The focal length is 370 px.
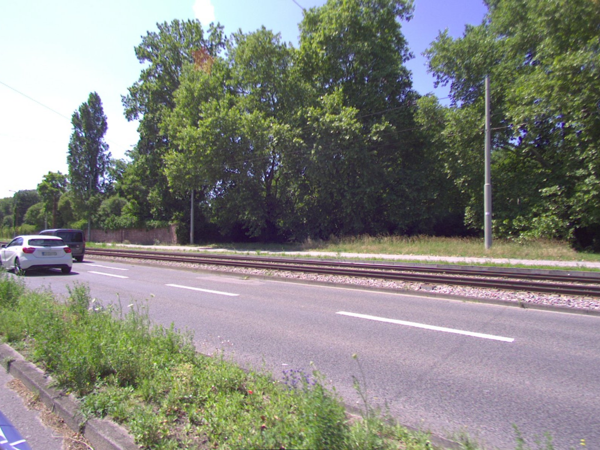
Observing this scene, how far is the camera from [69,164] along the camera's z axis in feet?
186

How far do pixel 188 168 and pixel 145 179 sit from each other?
14.4m

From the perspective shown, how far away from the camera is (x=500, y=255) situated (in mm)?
19578

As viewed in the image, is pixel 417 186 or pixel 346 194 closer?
pixel 346 194

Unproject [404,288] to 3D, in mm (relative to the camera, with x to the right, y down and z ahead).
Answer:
(2865, 1690, 10462)

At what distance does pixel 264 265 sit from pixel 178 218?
25569mm

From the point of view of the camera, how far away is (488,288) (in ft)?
33.9

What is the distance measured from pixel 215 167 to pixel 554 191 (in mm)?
26541

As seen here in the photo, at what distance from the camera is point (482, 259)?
60.7ft

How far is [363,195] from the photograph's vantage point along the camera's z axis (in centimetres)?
3014

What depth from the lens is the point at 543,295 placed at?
931 cm

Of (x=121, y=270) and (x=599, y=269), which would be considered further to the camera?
(x=121, y=270)

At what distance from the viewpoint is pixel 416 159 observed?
134 ft

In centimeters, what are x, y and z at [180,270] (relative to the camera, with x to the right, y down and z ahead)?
(-534, 196, 1642)

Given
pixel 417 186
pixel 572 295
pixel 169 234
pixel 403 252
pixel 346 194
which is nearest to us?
pixel 572 295

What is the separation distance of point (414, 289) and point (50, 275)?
42.3 ft

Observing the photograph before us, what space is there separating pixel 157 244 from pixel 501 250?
111 feet

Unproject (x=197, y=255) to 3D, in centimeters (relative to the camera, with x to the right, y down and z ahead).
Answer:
(-705, 205, 2545)

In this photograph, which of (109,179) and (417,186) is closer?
(417,186)

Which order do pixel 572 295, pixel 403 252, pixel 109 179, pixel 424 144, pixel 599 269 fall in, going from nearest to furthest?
pixel 572 295
pixel 599 269
pixel 403 252
pixel 424 144
pixel 109 179

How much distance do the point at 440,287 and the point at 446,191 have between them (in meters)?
23.8

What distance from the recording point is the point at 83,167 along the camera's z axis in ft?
185

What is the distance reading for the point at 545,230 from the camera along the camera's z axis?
24237mm
